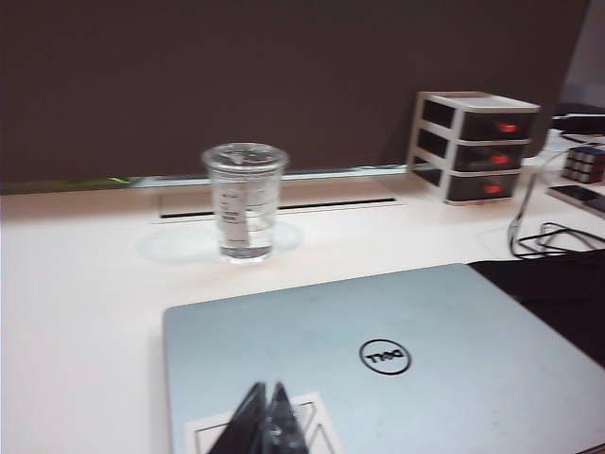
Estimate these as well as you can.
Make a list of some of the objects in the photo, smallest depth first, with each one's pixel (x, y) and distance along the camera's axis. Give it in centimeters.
1. silver Dell laptop: [439, 358], 33.5 cm
2. clear plastic cup: [245, 178], 44.5 cm
3. black cloth: [566, 292], 46.2 cm
4. black cable: [540, 245], 57.6 cm
5. small plastic drawer organizer: [465, 148], 66.4 cm
6. black smartphone: [552, 190], 76.7 cm
7. Rubik's cube: [585, 165], 83.2 cm

